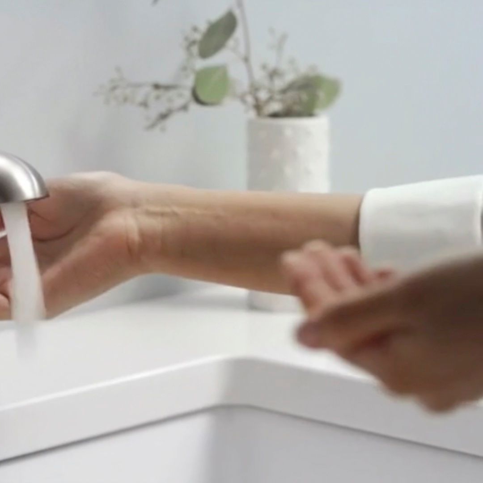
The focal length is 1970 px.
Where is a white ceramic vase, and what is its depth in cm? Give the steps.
Position in the image: (285, 171)
Edges: (270, 310), (292, 118)
Apparent span = sqrt((292 - 270)^2 + (310 - 118)^2) = 193 px
True span ≈ 13.2 cm
Depth = focal length * true span / apparent span = 1970 * 13.2 / 193 = 134.7 cm
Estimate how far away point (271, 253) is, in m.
1.14
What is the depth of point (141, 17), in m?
1.34
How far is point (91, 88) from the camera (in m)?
1.32
